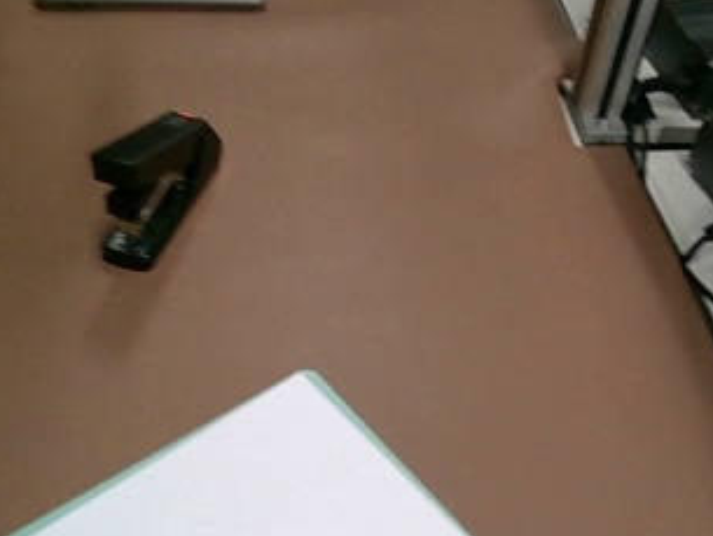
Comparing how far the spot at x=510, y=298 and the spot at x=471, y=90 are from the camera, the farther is the spot at x=471, y=90.
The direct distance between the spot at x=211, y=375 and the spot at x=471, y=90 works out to 391mm.
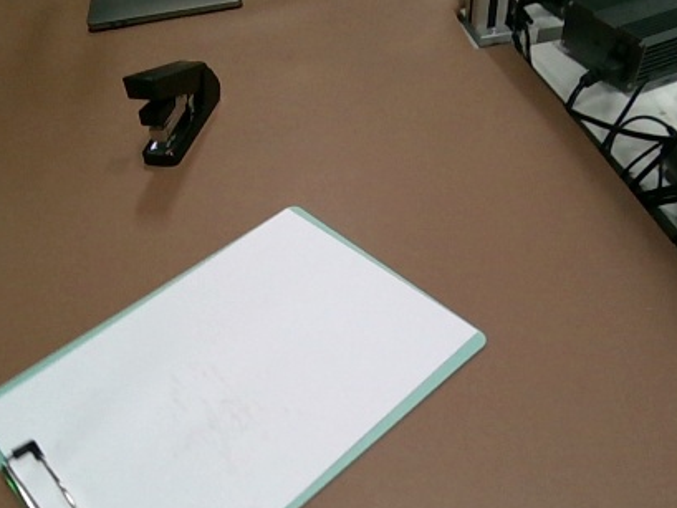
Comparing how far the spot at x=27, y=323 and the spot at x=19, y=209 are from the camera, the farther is the spot at x=19, y=209.
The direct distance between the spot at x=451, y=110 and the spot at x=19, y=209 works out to 442mm.
